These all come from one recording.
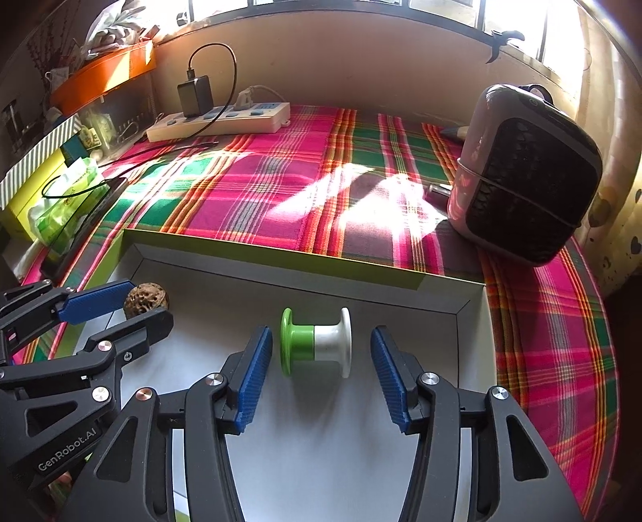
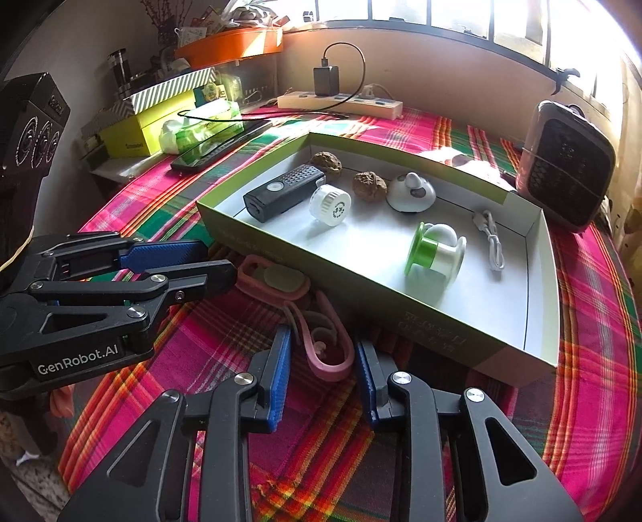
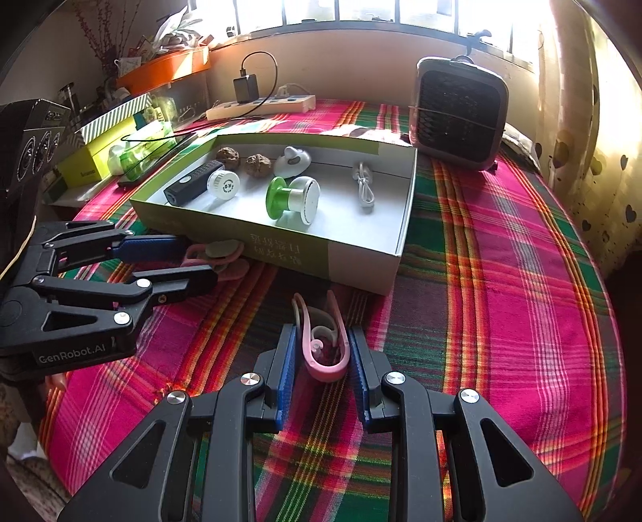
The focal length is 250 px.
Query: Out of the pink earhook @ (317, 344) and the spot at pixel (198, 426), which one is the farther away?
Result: pink earhook @ (317, 344)
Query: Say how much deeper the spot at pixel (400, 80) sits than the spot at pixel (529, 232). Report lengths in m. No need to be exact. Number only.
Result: 0.25
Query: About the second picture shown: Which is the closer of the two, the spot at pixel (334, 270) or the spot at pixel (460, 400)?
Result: spot at pixel (460, 400)
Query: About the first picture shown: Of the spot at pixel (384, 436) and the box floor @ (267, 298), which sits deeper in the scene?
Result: box floor @ (267, 298)
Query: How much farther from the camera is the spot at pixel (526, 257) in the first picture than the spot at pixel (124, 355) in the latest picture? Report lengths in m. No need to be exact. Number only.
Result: 0.08
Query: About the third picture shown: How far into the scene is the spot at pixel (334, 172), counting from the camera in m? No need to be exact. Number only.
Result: 0.24
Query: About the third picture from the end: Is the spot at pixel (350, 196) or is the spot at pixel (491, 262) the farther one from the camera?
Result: spot at pixel (350, 196)
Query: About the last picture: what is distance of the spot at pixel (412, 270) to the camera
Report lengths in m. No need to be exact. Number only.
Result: 0.16
